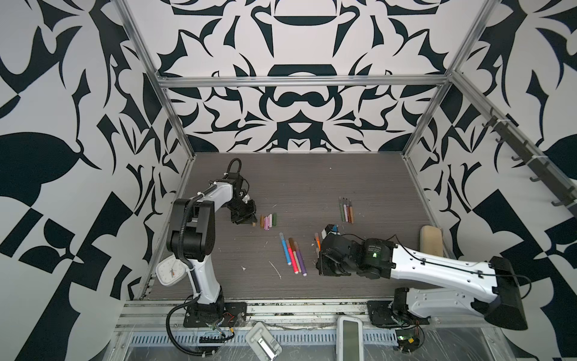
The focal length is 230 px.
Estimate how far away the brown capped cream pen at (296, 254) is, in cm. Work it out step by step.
Real size ≈ 13.4 cm
Opposite edges: (290, 237), (301, 271)
Apparent size = √((301 − 290)² + (271 − 237)²) = 36 px
Depth = focal length × real size / apparent size = 230 × 13.4 / 36 = 85.6 cm
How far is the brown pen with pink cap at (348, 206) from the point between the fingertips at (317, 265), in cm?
36.0
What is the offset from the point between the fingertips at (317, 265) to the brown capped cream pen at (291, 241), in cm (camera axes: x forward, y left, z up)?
16.8, 8.3, 2.9
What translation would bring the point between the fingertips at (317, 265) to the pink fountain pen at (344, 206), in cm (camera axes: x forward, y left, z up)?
27.0, -15.3, 15.4
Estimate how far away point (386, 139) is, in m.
1.216
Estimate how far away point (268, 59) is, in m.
0.897
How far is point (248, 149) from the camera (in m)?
1.255
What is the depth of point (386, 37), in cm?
83.5
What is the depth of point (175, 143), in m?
1.151
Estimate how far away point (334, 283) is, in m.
0.821
